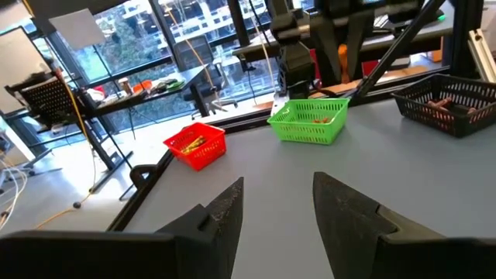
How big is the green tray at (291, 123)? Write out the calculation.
Actual size ~ 16.6 cm
Edges: (267, 121), (345, 121)
Size in the image = 345 - 267 = 78 px
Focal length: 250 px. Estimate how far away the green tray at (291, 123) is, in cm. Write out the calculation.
Distance from the camera = focal length * actual size / size in the image = 250 * 16.6 / 78 = 53.2 cm
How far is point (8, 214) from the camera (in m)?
2.692
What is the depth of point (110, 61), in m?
3.293
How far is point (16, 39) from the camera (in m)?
3.004
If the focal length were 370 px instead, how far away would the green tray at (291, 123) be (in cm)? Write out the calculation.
Distance from the camera = focal length * actual size / size in the image = 370 * 16.6 / 78 = 78.7 cm
